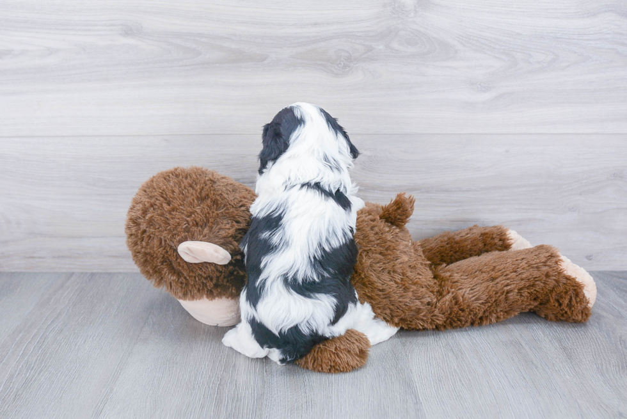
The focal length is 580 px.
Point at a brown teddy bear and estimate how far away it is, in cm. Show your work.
Location: (378, 276)
Opposite edges: (125, 231), (592, 298)
Size in pixels = √((592 - 125)² + (298 - 231)²) = 472 px
True size ≈ 59.2 cm
Distance from the camera = focal length × true size / size in pixels = 580 × 59.2 / 472 = 72.7 cm
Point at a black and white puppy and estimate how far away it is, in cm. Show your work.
Location: (302, 242)
Opposite edges: (295, 359), (310, 104)
Size in pixels = √((310 - 295)² + (359 - 104)²) = 255 px
True size ≈ 29.2 cm
Distance from the camera = focal length × true size / size in pixels = 580 × 29.2 / 255 = 66.4 cm
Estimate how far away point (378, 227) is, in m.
0.74
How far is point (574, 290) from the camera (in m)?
0.73
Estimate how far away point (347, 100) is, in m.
0.80
